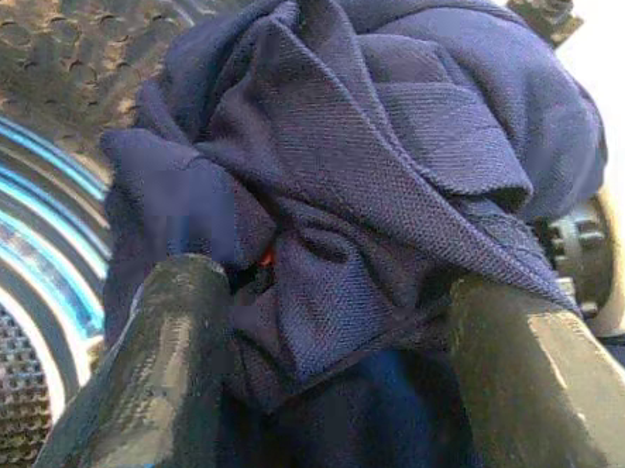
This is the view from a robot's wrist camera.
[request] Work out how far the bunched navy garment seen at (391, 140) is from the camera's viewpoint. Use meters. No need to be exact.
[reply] About 0.08 m.
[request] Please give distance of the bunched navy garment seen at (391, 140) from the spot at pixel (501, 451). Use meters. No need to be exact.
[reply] About 0.04 m.
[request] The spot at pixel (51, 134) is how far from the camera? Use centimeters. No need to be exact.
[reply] About 50 cm.
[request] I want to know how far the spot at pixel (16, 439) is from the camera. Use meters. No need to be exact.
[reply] About 0.46 m.
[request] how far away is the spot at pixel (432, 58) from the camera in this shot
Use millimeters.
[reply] About 98 mm.
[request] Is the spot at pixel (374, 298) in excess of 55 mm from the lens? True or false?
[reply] True.
